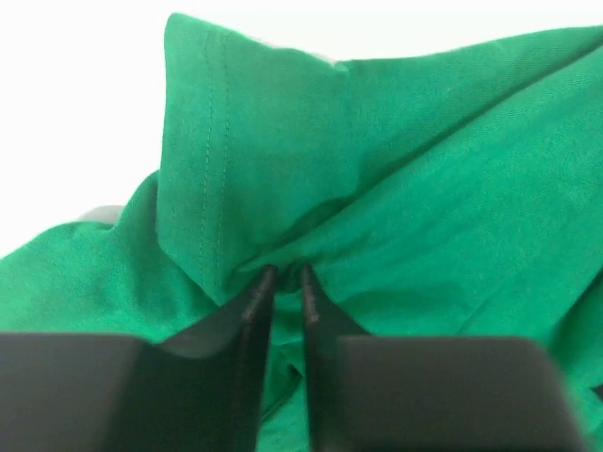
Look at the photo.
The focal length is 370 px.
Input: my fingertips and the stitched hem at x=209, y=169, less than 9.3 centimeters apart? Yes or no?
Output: Yes
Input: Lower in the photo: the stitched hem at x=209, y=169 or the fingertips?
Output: The fingertips
